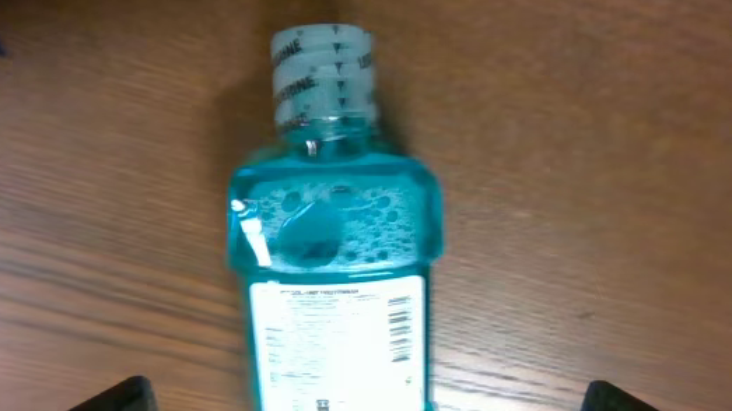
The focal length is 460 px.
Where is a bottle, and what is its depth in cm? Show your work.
Position in the image: (335, 215)
Opposite edges: (228, 257), (438, 257)
Apparent span = 438 - 228 = 210 px
True span ~ 6.8 cm
Depth = focal length * true span / apparent span = 460 * 6.8 / 210 = 14.9 cm
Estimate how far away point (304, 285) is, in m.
0.144
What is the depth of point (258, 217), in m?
0.139
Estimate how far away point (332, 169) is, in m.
0.138
